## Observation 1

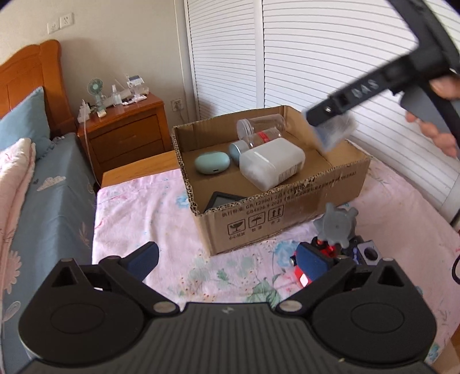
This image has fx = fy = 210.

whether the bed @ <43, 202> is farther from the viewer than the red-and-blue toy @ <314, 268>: yes
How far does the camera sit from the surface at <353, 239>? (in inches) 8.0in
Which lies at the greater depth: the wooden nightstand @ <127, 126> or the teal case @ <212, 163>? the wooden nightstand
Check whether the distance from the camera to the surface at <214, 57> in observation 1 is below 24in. no
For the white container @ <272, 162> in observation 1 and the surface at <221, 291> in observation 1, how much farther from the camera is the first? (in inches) 2.8in
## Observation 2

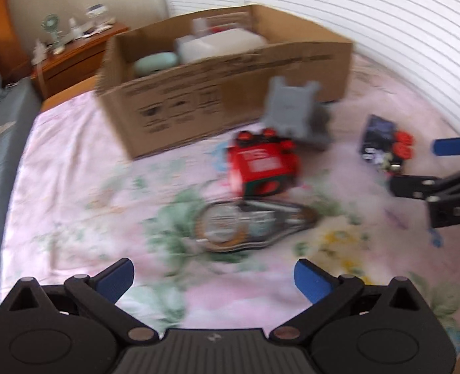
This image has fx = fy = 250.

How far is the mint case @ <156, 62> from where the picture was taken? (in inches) 11.3in
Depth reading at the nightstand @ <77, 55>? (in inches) 31.0in
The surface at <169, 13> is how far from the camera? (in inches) 46.9in
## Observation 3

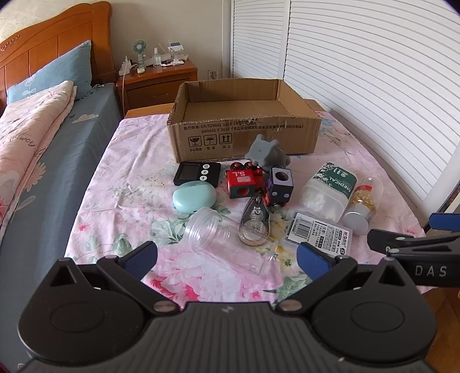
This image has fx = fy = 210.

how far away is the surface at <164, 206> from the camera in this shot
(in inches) 11.7in
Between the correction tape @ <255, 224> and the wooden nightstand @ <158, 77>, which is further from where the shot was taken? the wooden nightstand
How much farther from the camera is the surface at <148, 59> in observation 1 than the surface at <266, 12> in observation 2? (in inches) 31.8in
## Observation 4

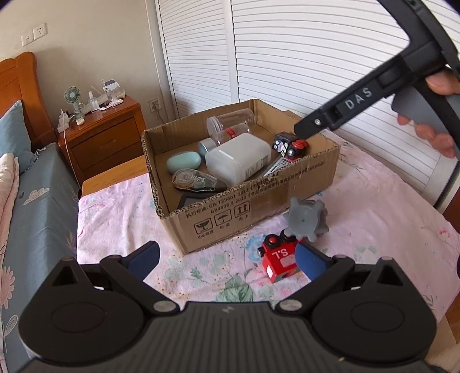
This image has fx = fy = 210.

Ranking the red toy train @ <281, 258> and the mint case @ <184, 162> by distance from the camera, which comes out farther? the mint case
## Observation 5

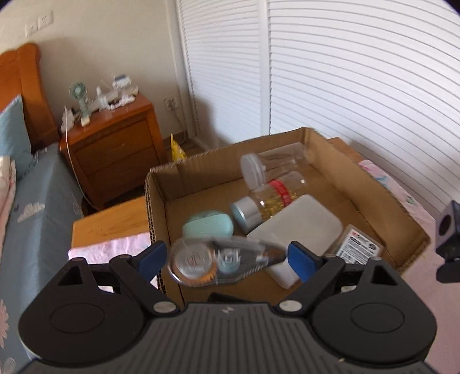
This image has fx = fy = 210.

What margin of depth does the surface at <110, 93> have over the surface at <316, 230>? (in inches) 29.6in
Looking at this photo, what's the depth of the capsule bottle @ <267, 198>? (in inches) 9.2in
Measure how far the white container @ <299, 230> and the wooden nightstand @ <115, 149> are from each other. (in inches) 36.8in
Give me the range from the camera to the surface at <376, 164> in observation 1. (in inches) 14.3in
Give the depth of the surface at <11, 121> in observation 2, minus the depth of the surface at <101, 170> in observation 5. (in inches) -14.4in
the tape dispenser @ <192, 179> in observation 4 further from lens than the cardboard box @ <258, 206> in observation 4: yes
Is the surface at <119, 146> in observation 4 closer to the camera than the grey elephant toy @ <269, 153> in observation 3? no
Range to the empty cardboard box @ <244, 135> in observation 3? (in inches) 13.0in
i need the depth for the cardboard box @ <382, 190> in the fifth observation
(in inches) 7.8in
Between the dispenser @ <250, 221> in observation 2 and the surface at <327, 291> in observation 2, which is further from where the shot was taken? the dispenser @ <250, 221> in observation 2
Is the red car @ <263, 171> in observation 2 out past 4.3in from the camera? yes
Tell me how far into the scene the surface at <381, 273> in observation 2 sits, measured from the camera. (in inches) 5.6in
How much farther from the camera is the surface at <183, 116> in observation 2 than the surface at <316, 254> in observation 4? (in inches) 3.8in
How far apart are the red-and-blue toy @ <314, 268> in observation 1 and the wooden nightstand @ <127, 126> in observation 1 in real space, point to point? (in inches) 42.7in
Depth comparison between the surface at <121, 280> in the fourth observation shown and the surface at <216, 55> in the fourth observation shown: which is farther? the surface at <216, 55> in the fourth observation shown
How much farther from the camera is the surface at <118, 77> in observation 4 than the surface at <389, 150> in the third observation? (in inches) 26.6in
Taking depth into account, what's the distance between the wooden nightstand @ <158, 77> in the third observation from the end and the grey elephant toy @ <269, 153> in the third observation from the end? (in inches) 41.4in
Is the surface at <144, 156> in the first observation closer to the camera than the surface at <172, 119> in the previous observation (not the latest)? yes
